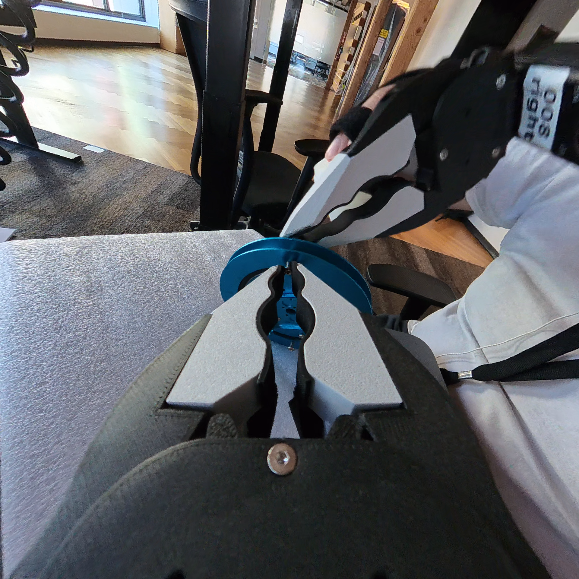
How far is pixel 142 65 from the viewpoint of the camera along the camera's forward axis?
388.1 cm

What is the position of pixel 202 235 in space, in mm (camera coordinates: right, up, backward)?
(-121, 75, -338)

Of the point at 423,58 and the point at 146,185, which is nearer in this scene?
the point at 146,185

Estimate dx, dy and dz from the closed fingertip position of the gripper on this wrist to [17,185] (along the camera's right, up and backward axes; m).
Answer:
(-1.431, 0.530, -1.124)

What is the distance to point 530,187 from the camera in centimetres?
27.5

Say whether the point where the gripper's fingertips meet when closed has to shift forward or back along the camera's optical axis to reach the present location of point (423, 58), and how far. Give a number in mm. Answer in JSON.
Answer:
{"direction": "forward", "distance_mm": 4159}

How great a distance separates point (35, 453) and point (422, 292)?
573 millimetres

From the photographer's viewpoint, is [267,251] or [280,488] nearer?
[280,488]

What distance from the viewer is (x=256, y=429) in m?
0.181

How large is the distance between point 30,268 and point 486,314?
479 millimetres

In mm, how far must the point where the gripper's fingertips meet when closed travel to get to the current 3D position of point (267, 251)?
16

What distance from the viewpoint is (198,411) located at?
0.064 metres

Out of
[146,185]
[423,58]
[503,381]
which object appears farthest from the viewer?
[423,58]

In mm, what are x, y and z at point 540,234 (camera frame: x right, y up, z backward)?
(274, 60, -266)

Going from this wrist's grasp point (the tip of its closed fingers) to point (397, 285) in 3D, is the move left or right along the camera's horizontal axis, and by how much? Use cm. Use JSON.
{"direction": "right", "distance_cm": 22.3}

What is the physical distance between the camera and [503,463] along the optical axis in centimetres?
22.8

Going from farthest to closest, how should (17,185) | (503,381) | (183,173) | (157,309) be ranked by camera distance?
1. (183,173)
2. (17,185)
3. (503,381)
4. (157,309)

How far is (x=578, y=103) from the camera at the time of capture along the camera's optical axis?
0.109 metres

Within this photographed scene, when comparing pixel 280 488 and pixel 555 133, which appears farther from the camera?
pixel 555 133

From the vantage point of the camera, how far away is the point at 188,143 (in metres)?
2.313

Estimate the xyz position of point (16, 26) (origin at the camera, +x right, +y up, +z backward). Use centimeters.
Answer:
(-117.8, 113.4, -104.7)

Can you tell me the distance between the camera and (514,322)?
0.261 m

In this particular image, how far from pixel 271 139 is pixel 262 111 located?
9.447 feet

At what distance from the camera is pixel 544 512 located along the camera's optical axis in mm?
205

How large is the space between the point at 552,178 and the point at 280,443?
37.8 centimetres

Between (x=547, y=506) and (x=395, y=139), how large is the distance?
314 mm

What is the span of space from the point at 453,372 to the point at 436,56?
5.917 meters
